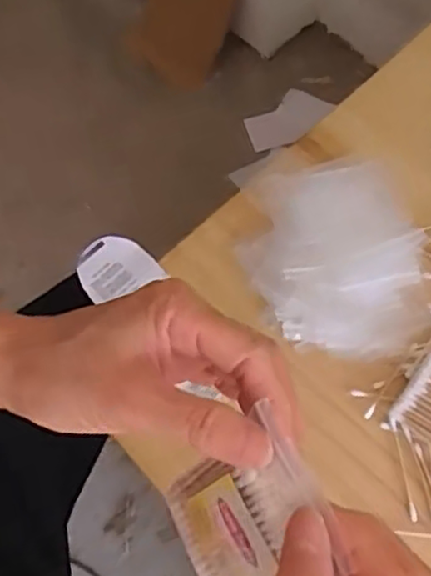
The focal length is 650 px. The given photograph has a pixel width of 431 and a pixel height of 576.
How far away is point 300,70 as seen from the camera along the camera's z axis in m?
1.160

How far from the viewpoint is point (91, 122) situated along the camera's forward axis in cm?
116.1

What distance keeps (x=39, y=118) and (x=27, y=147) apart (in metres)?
0.058

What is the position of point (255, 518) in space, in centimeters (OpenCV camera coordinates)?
(1.6, 8.8, 27.6)

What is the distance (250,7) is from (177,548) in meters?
0.845

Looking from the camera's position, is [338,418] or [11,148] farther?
[11,148]

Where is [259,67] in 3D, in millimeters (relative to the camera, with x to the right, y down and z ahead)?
(80, -404, 1151)

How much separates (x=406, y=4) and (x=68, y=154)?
656 mm

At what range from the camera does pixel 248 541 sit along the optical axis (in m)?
0.283

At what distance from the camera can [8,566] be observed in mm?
480

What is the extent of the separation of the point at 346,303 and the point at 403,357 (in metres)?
0.059

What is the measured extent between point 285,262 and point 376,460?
0.162 m

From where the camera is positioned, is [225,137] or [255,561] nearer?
[255,561]

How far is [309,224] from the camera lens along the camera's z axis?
54.1cm

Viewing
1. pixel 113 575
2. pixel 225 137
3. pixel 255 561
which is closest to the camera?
pixel 255 561

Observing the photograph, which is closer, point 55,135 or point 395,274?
point 395,274

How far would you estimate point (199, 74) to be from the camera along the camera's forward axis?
1.165 meters

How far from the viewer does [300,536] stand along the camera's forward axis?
0.254 metres

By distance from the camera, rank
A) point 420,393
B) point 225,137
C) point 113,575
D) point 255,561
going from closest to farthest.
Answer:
1. point 255,561
2. point 420,393
3. point 113,575
4. point 225,137

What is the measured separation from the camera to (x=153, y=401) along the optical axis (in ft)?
0.864

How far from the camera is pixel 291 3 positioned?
1.079 m

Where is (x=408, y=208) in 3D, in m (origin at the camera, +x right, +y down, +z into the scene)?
(0.168, -0.069, 0.557)

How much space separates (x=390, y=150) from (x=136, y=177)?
25.83 inches
